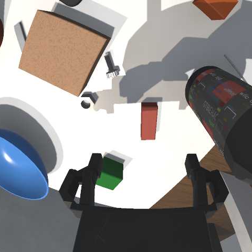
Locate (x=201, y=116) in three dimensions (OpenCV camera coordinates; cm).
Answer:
(7.4, -0.9, 14.3)

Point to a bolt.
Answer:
(110, 65)

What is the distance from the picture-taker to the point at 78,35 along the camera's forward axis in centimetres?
12.2

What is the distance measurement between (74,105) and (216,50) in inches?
7.65

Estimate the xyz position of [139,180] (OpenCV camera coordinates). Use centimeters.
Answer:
(2.5, 10.3, 28.5)

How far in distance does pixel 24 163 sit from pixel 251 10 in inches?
17.54

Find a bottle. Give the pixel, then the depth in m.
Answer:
(251,135), 0.075 m

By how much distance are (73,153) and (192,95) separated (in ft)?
0.65

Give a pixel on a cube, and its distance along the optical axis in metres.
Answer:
[216,8], 0.105 metres

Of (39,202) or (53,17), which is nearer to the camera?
(53,17)

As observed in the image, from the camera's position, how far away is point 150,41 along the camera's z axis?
6.18 inches

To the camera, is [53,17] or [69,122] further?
[69,122]

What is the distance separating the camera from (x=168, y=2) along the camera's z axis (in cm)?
13.0

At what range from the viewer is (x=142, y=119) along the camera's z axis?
7.67 inches

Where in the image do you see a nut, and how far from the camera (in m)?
(84, 105), 0.198 m

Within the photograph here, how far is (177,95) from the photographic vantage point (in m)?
0.19

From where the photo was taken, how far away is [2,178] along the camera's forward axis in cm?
24.5

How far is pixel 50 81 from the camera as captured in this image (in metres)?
0.15

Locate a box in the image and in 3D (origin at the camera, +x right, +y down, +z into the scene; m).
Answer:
(62, 51), at (-0.061, -0.069, 0.130)

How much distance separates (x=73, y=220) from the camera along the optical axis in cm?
45.9

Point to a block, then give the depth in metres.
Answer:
[148, 120], 0.196 metres

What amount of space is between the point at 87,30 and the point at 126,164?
0.683ft

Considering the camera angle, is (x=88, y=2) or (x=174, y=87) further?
(x=174, y=87)
